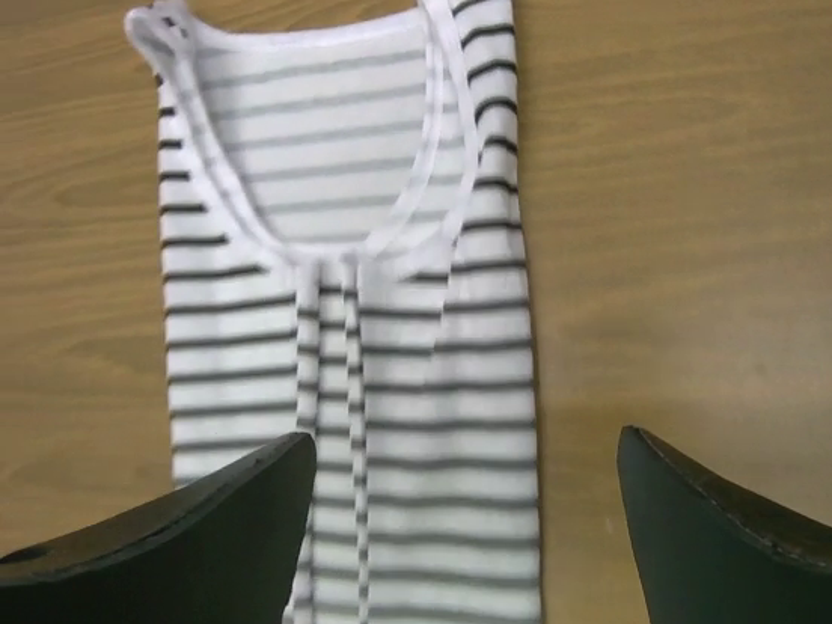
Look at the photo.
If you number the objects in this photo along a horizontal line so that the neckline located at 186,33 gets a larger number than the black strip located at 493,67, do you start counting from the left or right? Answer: Right
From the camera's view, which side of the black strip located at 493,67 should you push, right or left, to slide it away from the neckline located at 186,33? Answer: Left
